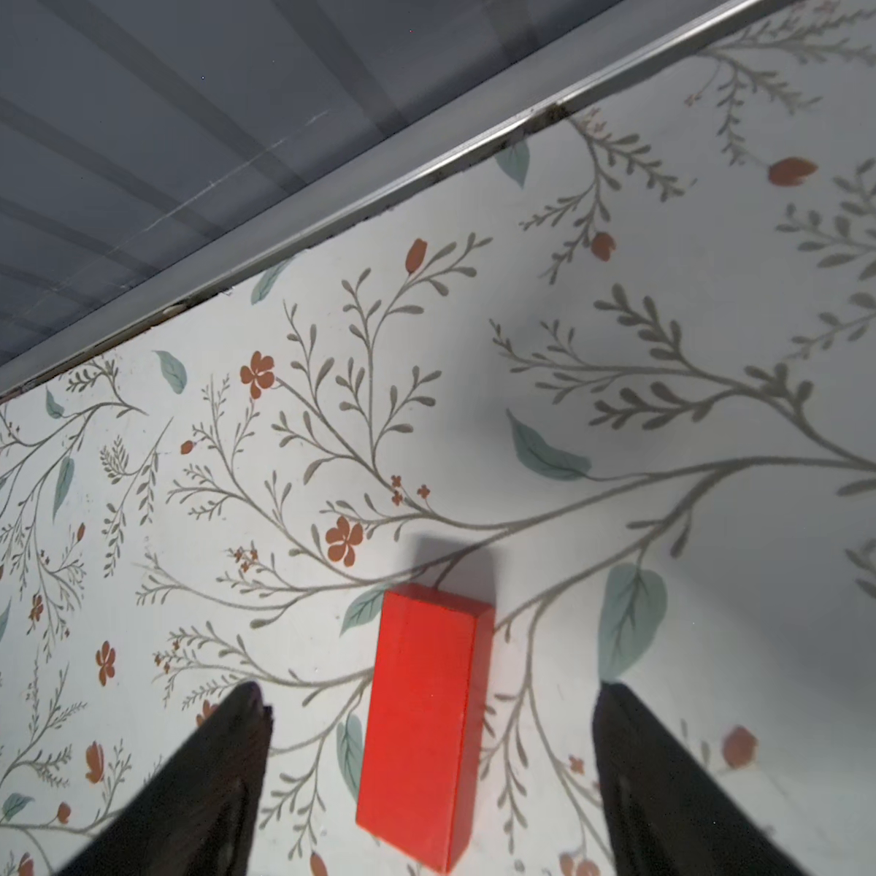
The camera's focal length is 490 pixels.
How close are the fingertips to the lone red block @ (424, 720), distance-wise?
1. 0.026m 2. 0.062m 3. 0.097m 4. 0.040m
4. 0.040m
